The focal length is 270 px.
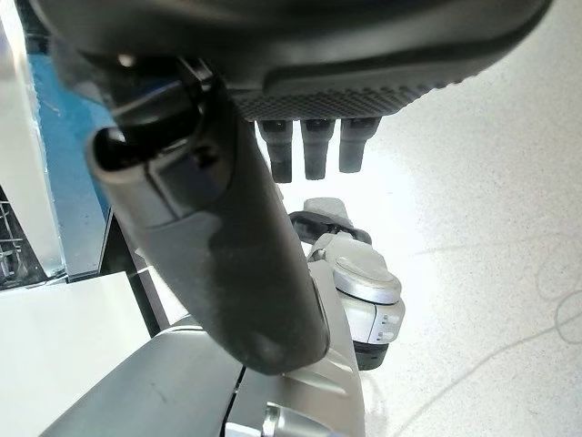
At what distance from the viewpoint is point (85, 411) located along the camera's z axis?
0.09 metres

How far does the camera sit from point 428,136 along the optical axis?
24.32 inches

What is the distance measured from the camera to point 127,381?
0.10 meters

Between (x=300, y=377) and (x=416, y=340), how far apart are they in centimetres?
62.2

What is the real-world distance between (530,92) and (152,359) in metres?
0.82

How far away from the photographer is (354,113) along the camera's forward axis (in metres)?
0.09

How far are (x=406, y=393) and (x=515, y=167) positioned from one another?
21.97 inches

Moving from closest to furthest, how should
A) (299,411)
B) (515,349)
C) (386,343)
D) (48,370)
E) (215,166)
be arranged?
(215,166), (299,411), (386,343), (48,370), (515,349)

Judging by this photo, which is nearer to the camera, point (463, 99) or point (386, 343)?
point (386, 343)

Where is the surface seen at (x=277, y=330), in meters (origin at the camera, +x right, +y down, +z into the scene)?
(-0.004, 0.031, 0.082)

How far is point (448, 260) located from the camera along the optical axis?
0.61m

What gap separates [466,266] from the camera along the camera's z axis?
60.3 centimetres

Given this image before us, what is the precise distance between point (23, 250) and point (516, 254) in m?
0.97

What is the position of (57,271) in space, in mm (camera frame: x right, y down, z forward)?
(-431, 81, 506)

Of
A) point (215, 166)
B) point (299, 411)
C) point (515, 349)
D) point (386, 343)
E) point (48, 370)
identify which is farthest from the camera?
point (515, 349)

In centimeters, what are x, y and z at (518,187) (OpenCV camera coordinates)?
(49.0, -8.8, 58.7)

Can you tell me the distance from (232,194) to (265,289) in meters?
0.03

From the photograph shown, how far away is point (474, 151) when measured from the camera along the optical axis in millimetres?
601

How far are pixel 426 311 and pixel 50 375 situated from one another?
715mm

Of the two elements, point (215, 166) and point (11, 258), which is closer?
point (215, 166)

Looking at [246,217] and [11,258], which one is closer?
[246,217]

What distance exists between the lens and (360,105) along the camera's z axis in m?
0.08

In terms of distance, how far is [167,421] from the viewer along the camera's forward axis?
85 millimetres
